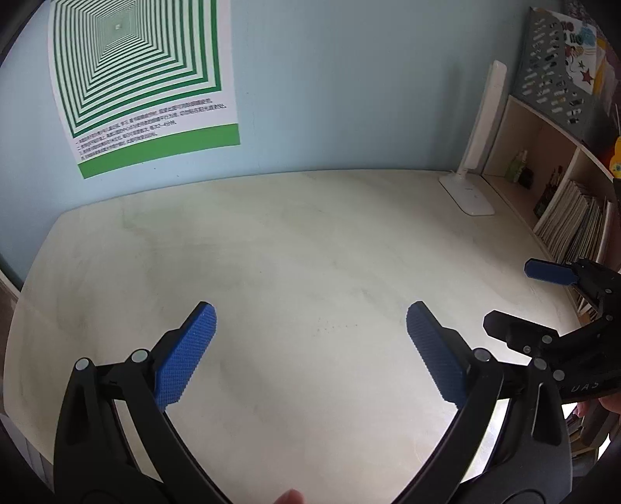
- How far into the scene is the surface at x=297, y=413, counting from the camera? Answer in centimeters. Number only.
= 19.9
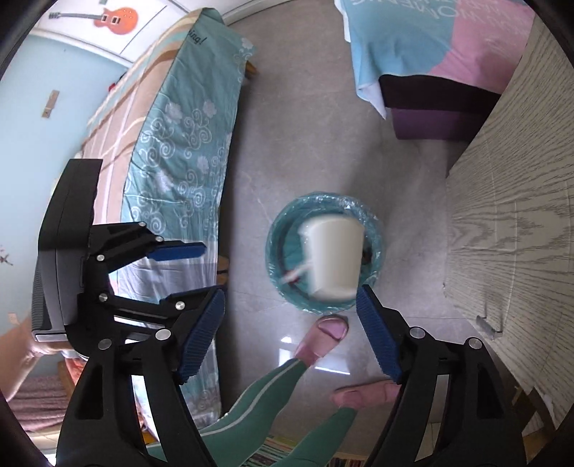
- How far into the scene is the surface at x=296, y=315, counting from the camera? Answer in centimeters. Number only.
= 69.8
